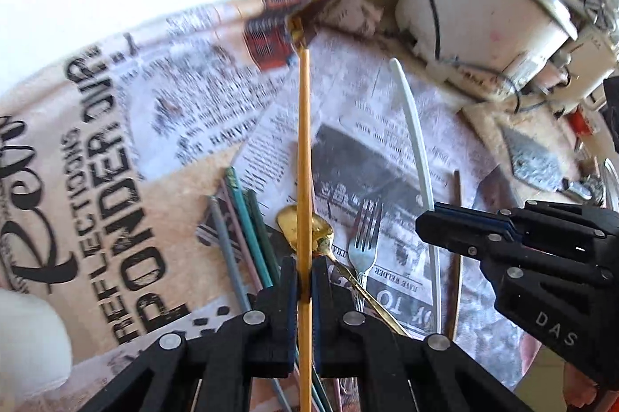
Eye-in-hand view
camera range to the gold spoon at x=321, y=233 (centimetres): 21
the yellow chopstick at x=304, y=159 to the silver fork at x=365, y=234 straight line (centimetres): 11
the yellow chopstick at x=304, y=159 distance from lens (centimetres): 14
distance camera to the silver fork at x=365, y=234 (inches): 9
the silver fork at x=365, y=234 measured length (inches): 3
